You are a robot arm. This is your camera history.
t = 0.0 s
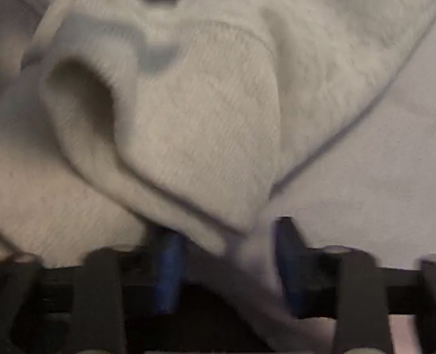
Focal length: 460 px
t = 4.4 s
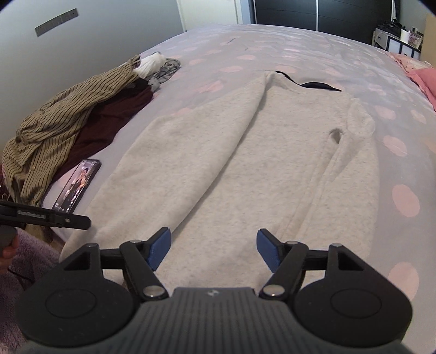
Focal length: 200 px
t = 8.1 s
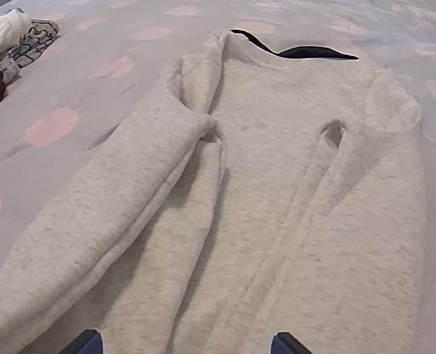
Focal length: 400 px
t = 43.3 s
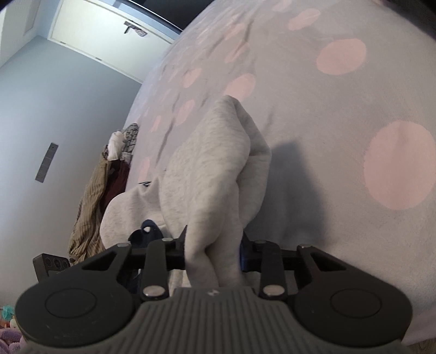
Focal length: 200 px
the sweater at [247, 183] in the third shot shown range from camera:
36.2 cm
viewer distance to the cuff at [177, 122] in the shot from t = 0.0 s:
13.2 cm
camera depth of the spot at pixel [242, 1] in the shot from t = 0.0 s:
15.8 cm
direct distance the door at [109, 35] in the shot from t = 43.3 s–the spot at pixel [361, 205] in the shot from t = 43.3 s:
291.6 cm
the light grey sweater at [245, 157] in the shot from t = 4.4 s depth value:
32.4 cm
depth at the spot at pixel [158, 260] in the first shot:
9.8 cm
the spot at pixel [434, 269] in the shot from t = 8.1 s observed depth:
28.6 cm
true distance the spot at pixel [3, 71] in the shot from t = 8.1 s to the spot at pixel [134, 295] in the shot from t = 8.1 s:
48.4 cm
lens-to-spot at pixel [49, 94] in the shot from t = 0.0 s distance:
12.2 cm
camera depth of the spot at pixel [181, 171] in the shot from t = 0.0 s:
13.0 cm
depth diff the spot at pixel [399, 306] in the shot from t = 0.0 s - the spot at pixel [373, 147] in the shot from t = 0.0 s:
-10.2 cm
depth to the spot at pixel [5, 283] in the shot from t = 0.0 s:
8.3 cm
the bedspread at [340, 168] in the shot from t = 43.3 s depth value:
14.7 cm
